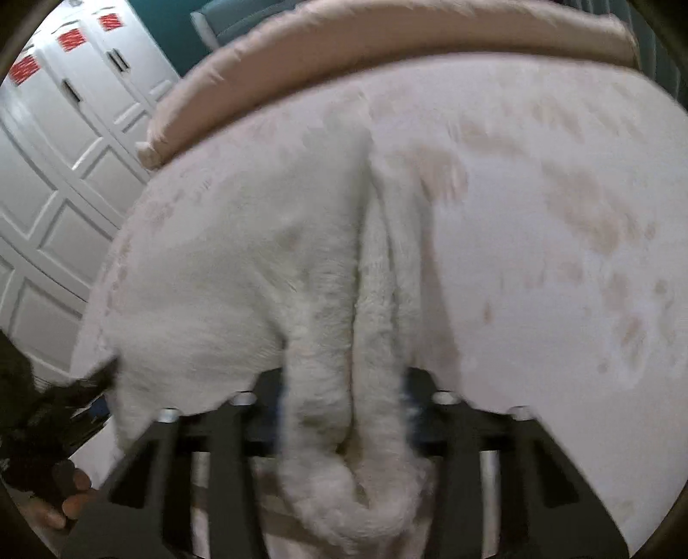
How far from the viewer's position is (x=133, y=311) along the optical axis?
0.904ft

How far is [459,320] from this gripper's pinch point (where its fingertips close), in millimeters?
63

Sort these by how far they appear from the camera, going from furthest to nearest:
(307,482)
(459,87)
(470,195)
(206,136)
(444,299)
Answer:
(206,136), (459,87), (470,195), (444,299), (307,482)

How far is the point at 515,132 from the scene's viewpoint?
20.1 cm

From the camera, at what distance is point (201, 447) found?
6.2cm

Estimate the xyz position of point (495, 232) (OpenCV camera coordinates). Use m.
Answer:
(0.100, -0.032, 0.153)

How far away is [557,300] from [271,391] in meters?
0.162

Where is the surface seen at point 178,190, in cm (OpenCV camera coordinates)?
(-32.1, -17.4, 41.9)

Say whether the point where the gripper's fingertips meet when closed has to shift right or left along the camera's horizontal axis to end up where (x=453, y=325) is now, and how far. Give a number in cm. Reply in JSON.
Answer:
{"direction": "right", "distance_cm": 5.8}

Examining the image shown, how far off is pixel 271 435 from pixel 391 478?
0.146 feet

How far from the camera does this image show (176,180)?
458mm

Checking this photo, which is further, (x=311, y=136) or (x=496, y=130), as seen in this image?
(x=311, y=136)

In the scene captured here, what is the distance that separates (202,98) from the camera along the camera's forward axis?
0.487m

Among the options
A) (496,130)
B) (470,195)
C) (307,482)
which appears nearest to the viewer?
(307,482)

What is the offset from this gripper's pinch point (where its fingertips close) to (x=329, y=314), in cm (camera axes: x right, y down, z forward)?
(-0.7, -2.3, -2.1)

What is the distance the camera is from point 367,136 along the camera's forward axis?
269mm

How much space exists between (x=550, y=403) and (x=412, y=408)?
0.302 ft

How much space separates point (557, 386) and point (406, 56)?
0.633 meters

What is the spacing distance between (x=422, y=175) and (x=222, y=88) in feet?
1.954

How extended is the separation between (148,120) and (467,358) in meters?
1.880

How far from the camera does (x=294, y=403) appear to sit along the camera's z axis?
8.8 cm

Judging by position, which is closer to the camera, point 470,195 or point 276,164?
point 470,195

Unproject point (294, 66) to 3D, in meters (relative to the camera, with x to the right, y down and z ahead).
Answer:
(-0.112, -0.482, 0.445)

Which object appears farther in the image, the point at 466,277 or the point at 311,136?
the point at 311,136

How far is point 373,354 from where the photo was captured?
0.325 ft

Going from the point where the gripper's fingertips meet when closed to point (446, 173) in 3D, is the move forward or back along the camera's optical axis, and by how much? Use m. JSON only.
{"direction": "forward", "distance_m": 0.070}

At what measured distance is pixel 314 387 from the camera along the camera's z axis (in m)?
0.092
